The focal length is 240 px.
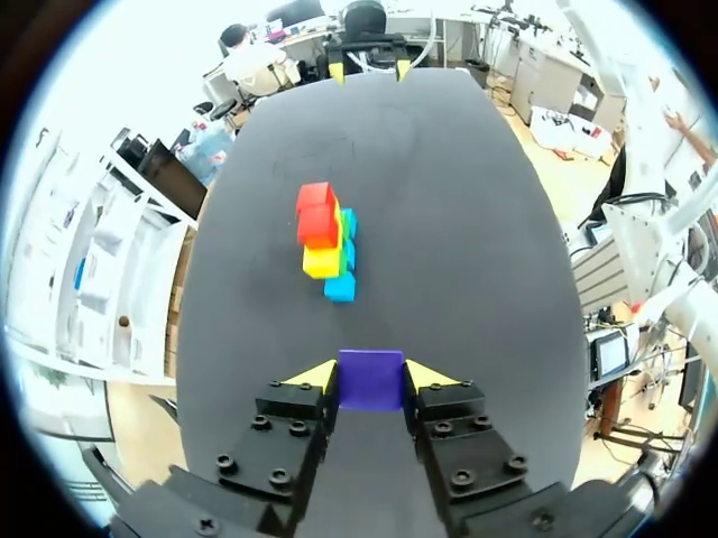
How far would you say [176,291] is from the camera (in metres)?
1.222

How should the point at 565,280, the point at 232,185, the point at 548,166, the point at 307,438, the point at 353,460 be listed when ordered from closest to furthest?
the point at 307,438, the point at 353,460, the point at 565,280, the point at 232,185, the point at 548,166

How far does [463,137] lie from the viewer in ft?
1.226

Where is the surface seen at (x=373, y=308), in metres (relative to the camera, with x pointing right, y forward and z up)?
(0.004, 0.295, -0.043)

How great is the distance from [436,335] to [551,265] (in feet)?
0.672

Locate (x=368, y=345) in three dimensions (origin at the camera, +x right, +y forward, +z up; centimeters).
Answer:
(-0.2, 28.0, -8.7)

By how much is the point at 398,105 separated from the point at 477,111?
18.1 centimetres

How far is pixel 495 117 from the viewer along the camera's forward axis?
0.388 m

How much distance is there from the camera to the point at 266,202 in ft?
1.269

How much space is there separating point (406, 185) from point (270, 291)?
26.3 cm

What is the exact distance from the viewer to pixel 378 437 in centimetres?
23.9

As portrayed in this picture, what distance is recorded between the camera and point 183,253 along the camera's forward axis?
4.495ft

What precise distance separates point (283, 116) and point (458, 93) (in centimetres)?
45.8

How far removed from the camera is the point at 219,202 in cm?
41.6

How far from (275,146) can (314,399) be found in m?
0.538

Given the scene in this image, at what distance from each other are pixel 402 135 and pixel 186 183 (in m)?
1.800

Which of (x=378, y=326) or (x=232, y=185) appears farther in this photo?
(x=232, y=185)

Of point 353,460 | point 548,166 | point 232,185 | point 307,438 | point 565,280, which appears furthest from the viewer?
point 548,166

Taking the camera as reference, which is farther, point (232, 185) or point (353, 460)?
point (232, 185)

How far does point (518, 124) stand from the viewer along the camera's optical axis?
1.374 metres

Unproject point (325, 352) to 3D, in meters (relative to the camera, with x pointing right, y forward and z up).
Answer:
(-0.056, 0.285, -0.099)

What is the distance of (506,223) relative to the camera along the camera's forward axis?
0.304 m

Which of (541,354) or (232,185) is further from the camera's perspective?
(232,185)
